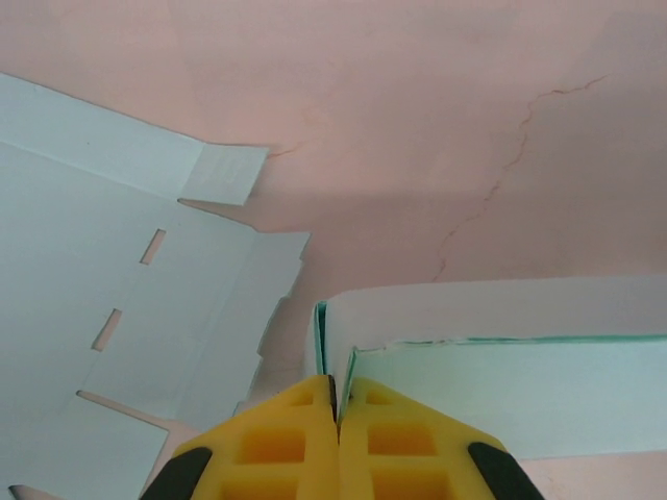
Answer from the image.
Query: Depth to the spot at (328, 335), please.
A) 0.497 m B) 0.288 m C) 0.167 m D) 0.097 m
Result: D) 0.097 m
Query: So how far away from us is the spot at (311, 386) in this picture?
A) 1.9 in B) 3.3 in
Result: B) 3.3 in
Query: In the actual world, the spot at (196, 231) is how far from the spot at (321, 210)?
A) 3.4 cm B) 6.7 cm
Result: B) 6.7 cm
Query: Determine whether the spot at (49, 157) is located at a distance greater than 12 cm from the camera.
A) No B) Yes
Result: B) Yes
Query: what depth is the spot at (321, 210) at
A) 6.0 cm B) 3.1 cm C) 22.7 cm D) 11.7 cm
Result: C) 22.7 cm
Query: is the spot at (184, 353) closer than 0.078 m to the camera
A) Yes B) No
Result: B) No
